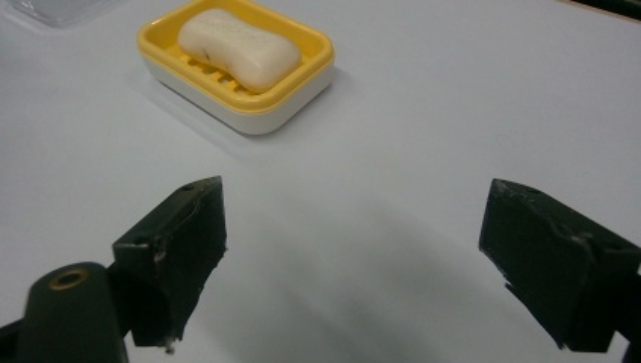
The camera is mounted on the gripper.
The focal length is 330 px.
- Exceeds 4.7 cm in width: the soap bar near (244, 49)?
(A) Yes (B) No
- (B)
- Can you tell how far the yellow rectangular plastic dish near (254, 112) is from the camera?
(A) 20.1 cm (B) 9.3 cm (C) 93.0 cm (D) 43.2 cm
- (A)
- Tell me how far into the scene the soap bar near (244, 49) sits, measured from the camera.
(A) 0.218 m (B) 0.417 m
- (A)
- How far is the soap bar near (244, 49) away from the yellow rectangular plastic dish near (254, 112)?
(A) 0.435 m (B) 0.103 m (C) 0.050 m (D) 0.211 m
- (C)
